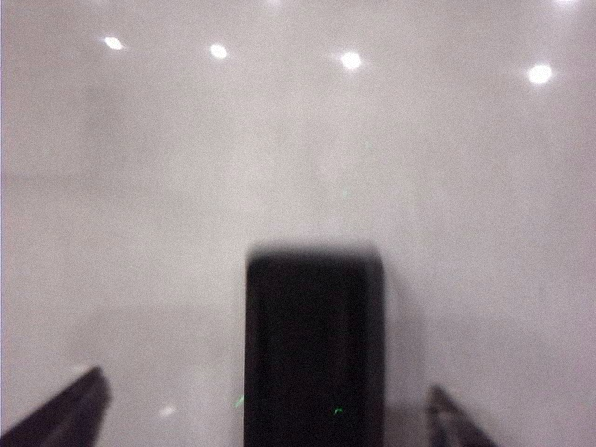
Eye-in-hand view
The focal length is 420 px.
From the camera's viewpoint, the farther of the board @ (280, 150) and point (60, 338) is point (60, 338).
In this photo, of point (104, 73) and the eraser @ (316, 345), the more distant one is point (104, 73).
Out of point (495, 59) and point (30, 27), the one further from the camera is point (30, 27).
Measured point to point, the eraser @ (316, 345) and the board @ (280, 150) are 0.090 m apart.
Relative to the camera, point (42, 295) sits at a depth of 0.276 m.
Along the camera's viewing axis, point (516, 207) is 0.160 m out.
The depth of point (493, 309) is 0.165 m.
